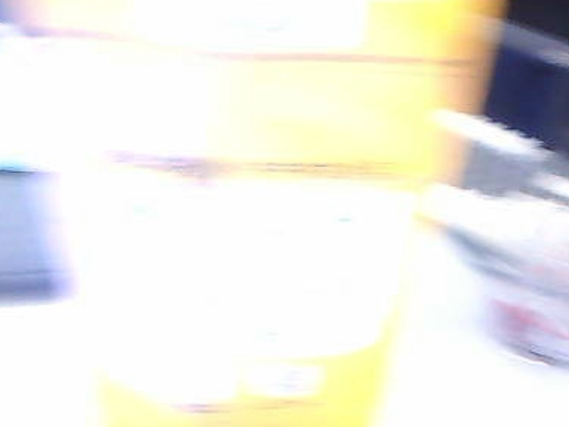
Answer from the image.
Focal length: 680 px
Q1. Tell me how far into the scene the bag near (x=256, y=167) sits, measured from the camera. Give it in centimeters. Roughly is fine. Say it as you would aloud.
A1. twenty-five centimetres

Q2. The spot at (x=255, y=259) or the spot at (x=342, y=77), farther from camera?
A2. the spot at (x=255, y=259)

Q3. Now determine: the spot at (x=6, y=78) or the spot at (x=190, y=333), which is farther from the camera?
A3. the spot at (x=6, y=78)

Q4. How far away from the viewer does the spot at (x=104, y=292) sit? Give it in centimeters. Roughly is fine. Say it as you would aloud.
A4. thirty centimetres

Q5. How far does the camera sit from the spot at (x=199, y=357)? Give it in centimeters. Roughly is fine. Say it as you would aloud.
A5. thirty-one centimetres

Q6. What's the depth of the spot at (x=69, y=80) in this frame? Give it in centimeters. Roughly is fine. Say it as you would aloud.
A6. twenty-three centimetres

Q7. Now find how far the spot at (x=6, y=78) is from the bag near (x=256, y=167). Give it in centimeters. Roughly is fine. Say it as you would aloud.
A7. forty-four centimetres

